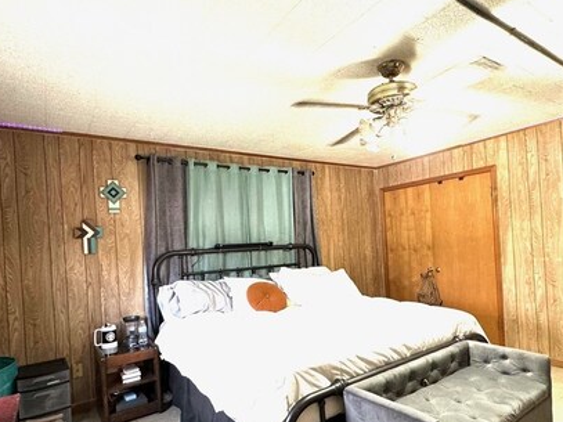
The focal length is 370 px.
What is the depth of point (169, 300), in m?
3.156
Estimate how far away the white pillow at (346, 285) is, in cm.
360.4
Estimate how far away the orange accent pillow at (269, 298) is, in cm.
323.0
